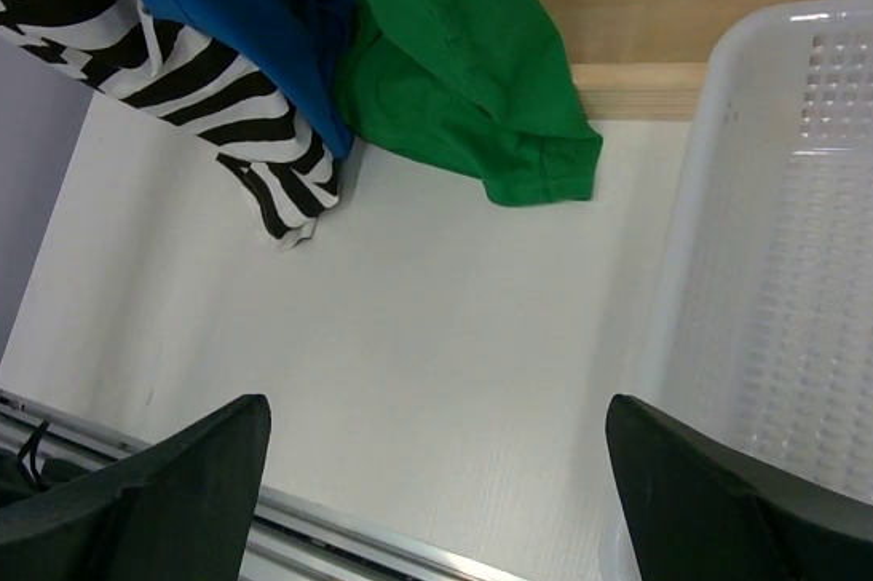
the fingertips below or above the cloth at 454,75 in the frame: below
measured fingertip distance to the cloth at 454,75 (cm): 35
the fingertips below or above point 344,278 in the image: below
